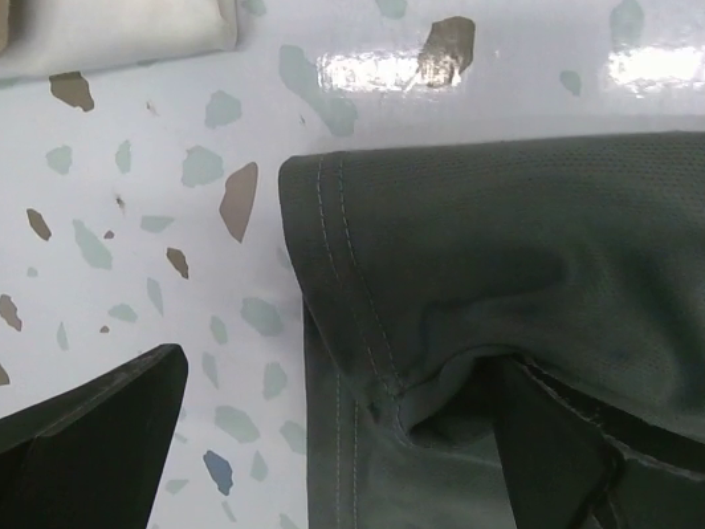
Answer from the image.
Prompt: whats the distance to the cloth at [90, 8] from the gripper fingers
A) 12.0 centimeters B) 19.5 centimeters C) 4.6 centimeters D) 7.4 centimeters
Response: A)

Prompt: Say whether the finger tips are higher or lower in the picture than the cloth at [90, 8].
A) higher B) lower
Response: B)

